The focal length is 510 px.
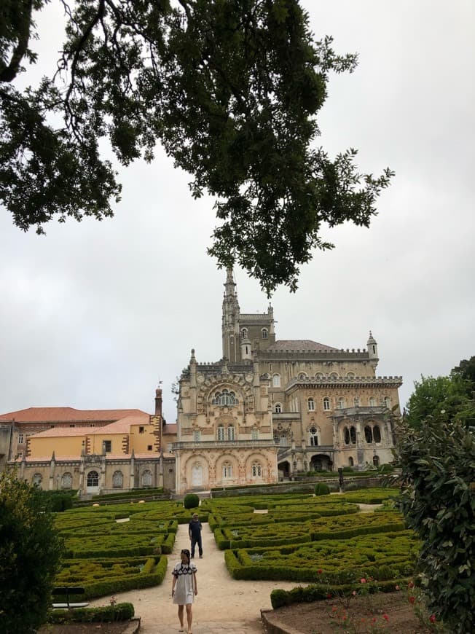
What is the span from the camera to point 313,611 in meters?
8.62

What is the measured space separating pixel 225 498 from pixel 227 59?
30.9 metres

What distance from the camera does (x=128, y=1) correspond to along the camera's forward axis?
9445mm

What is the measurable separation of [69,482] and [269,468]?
61.8 feet

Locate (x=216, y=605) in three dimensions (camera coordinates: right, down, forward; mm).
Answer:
(-430, 5769, 10172)

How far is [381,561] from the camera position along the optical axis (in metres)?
10.8

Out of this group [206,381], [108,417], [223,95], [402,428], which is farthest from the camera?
[108,417]

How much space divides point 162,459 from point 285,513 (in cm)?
2970

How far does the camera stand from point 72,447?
173ft

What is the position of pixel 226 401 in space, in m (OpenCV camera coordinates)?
(-1.05, 8.33, 50.31)

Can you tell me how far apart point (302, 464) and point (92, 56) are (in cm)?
4966

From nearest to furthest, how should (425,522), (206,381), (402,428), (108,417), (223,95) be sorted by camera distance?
(425,522) < (402,428) < (223,95) < (206,381) < (108,417)

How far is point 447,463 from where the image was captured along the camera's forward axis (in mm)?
5598

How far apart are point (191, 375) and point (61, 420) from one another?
19.7 m

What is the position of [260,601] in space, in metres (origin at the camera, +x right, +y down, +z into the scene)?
(0.46, 5.64, 10.08)

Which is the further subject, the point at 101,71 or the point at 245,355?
the point at 245,355

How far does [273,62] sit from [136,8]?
3268mm

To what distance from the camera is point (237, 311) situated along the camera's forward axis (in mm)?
72125

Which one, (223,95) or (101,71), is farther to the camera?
(101,71)

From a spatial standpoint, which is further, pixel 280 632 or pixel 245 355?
pixel 245 355

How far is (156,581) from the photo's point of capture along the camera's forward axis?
1138 centimetres

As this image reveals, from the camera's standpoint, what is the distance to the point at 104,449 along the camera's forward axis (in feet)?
170

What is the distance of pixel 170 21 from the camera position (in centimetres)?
966
